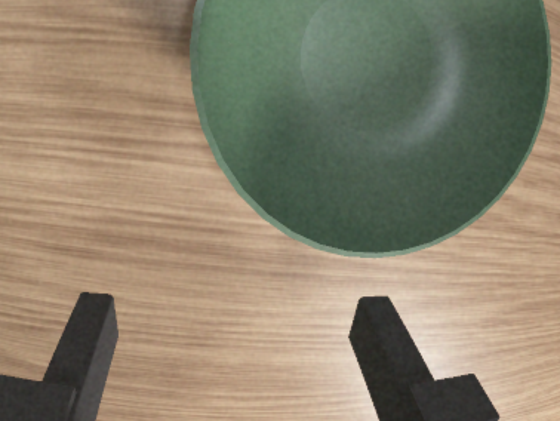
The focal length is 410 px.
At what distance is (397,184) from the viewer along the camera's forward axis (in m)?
0.22

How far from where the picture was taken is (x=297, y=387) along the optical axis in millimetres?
296

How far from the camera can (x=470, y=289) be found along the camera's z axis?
0.938ft

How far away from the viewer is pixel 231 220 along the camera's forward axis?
22.6 centimetres

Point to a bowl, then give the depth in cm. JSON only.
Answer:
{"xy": [369, 58], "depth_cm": 19.8}

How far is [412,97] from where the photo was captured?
211mm

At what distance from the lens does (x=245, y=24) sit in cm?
16.8

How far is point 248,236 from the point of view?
9.15 inches

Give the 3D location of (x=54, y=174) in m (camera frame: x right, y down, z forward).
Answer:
(-0.123, -0.019, 0.196)

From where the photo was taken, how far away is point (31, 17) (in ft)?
0.53
